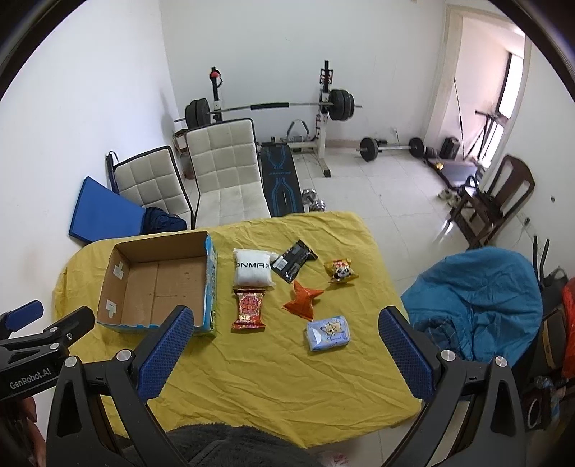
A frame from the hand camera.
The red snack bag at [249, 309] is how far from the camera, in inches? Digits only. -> 21.2
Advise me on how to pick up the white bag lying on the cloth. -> Grip it gently, without squeezing hard.
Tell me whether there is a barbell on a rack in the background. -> Yes, there is a barbell on a rack in the background.
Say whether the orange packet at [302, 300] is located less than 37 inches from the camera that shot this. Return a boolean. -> true
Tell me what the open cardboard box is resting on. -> The open cardboard box is resting on the yellow cloth.
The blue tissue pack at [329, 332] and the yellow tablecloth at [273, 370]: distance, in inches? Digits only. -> 6.4
